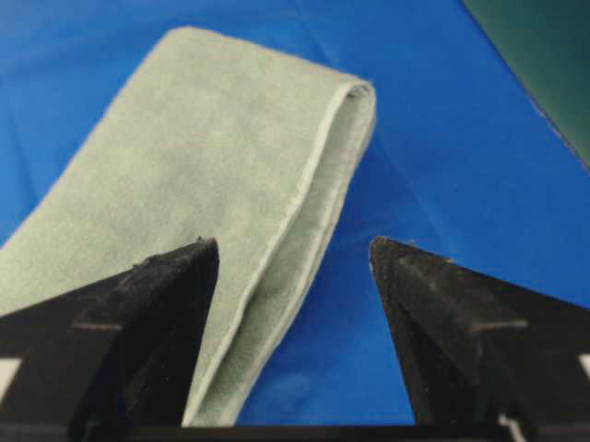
<question>What's the camera depth reading for the spot at pixel 318,406, in cm?</question>
<answer>39 centimetres</answer>
<question>Between the bath towel at pixel 184,184 and the dark green strip at pixel 544,65, which is further from where the shot was taken?</question>
<answer>the dark green strip</answer>
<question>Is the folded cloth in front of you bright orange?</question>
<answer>No, it's greyish green.</answer>
<question>How far does the camera sit from the spot at pixel 177,226, in cm?</question>
<answer>41 centimetres</answer>
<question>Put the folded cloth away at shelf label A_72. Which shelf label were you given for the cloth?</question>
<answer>The cloth should go to shelf label A_72.</answer>
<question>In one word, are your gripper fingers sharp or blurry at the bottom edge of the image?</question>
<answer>Blurry</answer>
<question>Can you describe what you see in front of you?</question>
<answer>A folded greyish-green cloth lies on a blue surface, stretching from the lower left towards the upper middle. Two dark gripper fingers reach in from the bottom of the view. A dark green area cuts across the top right corner.</answer>
